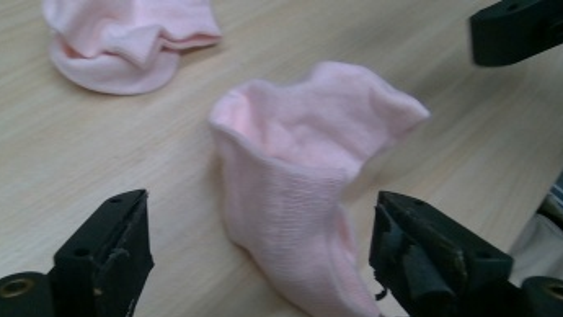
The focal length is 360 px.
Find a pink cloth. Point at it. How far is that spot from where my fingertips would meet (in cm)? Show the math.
Where the fingertips would meet: at (260, 219), depth ≈ 11.4 cm
Pink cloth: at (301, 133), depth ≈ 14.8 cm
Forward = object depth − fingertip depth = 14.8 − 11.4 = 3.4 cm
Right of the fingertips ≈ 2.0 cm
Down from the fingertips ≈ -3.4 cm
Total distance = √(forward² + right² + down²) = √(3.4² + 2.0² + (-3.4)²) = 5.2 cm
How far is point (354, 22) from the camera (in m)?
0.23
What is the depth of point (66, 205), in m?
0.15
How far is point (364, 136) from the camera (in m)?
0.14
